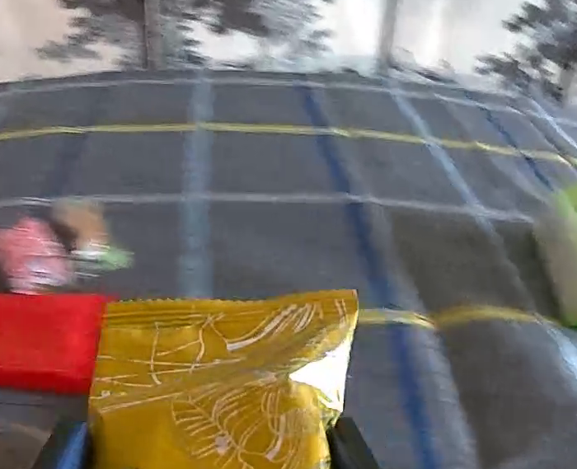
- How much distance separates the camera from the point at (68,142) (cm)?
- 38.7 cm
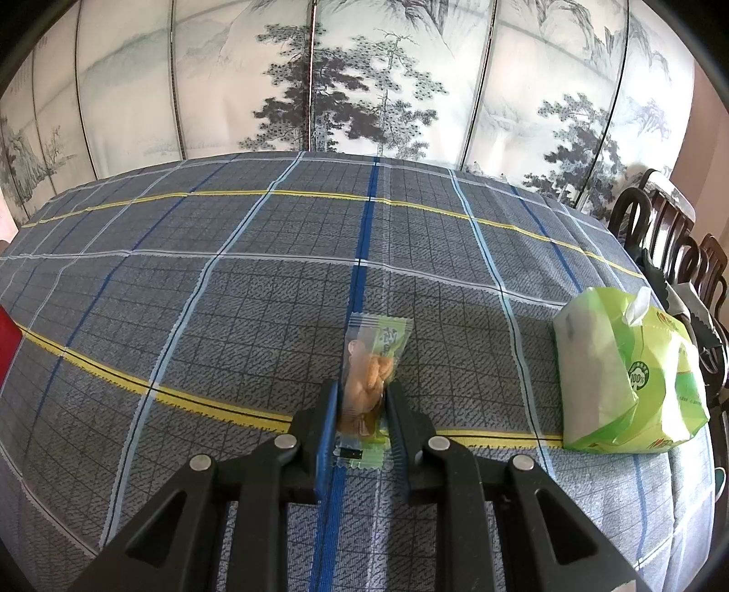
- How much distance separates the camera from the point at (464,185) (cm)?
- 31.7 cm
